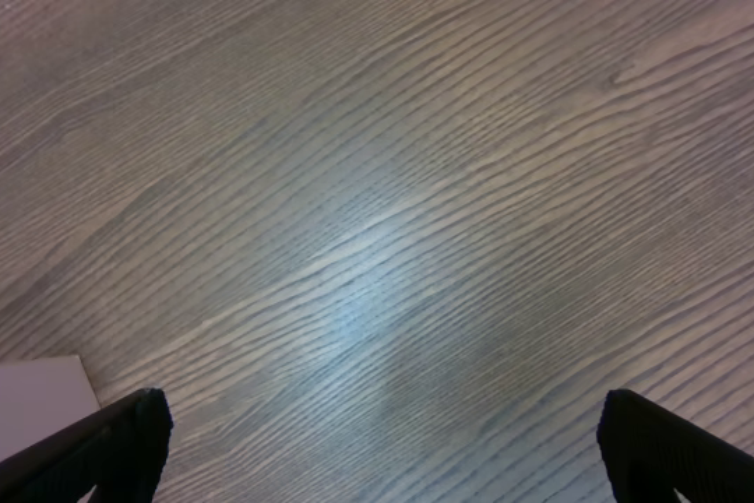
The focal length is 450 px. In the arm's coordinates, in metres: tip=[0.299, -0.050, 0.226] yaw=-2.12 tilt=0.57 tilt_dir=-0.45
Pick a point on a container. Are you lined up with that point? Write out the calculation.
Container: at (11, 398)
Where the gripper would land: (400, 344)
Offset right in the picture ≈ -0.236 m
Offset up in the picture ≈ -0.033 m
Picture right, in the arm's axes = (cos(yaw), sin(yaw)) = (cos(-2.12), sin(-2.12)) = (-0.522, -0.853)
Picture up, in the arm's axes = (-sin(yaw), cos(yaw)) = (0.853, -0.522)
Move = offset right × picture right + offset up × picture up = -0.236 × (-0.522, -0.853) + (-0.033) × (0.853, -0.522) = (0.095, 0.219) m
Target = tip + move = (0.299, -0.050) + (0.095, 0.219) = (0.394, 0.169) m
Distance to move = √(0.095² + 0.219²) = 0.239 m
Lined up (within 0.02 m)? 0.239 ≥ 0.02, so no
